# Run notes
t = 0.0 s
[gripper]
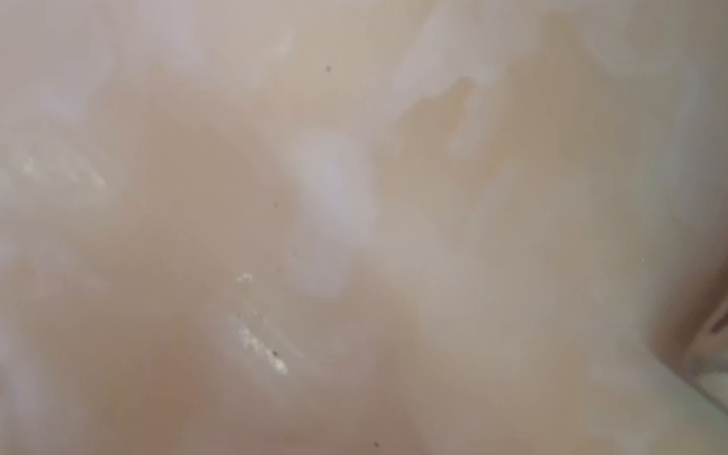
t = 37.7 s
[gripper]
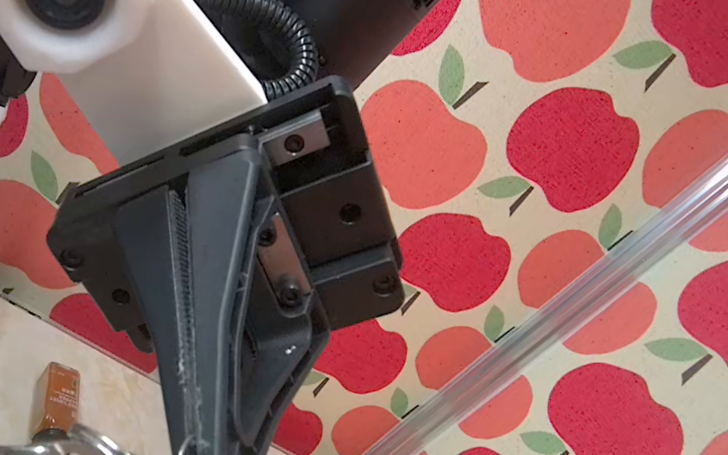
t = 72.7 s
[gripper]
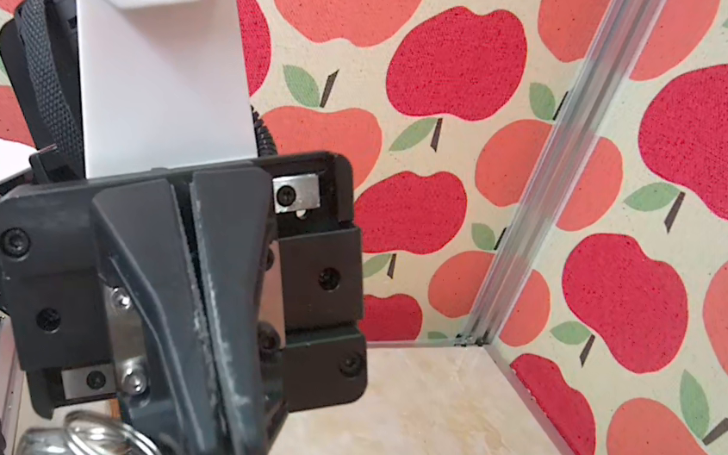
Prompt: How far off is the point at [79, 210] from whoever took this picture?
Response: 5.3 inches, roughly.

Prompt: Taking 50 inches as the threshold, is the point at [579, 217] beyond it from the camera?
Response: No.

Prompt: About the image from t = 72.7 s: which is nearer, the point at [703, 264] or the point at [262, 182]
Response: Closer: the point at [262, 182]

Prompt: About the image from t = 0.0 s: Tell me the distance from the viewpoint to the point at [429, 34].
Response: 4.1 inches or so.

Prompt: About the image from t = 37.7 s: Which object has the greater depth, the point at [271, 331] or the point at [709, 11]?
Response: The point at [709, 11] is the more distant one.

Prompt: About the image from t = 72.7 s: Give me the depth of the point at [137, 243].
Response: Approximately 4.7 inches.

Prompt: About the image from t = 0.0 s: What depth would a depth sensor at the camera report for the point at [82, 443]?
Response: It's about 3.5 inches away.

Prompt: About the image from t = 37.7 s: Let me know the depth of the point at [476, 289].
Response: Somewhere near 37.4 inches.

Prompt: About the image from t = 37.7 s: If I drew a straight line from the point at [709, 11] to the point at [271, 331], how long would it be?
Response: The distance is about 32.2 inches.

